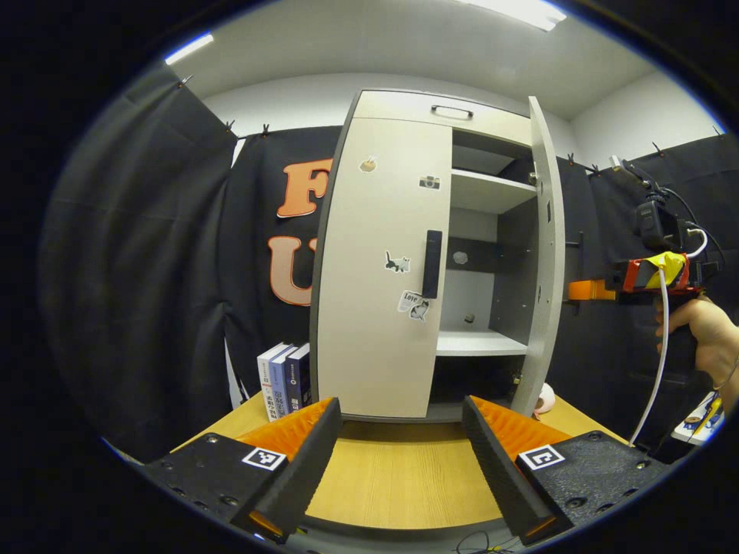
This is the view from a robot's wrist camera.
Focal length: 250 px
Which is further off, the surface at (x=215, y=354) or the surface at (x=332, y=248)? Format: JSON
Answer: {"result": "surface at (x=215, y=354)"}
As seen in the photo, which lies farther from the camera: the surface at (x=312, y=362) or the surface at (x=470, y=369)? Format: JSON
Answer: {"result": "surface at (x=470, y=369)"}
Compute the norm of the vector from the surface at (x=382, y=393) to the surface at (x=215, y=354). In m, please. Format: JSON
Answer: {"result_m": 0.926}
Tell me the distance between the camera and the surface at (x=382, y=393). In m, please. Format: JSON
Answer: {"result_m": 0.522}
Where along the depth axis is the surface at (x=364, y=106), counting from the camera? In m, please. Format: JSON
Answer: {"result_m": 0.518}
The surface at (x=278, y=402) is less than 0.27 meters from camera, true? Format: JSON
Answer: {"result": false}
